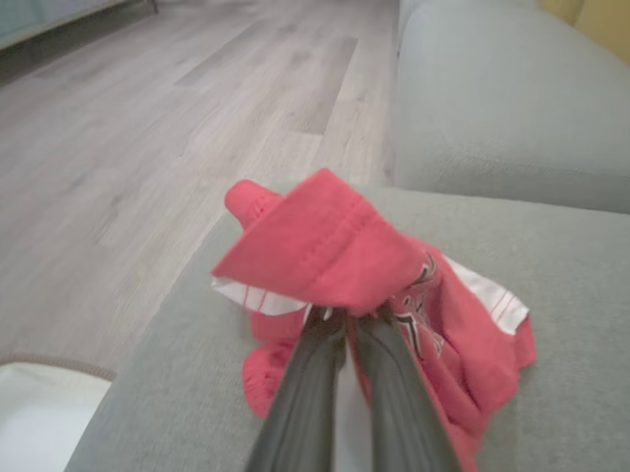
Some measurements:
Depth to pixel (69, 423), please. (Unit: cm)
44.9 cm
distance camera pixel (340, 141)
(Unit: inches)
44.2 in
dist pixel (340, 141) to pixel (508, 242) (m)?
0.916 m
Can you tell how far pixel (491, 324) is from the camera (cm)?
14.4 cm
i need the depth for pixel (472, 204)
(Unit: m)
0.324 m
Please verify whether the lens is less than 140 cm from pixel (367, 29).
no
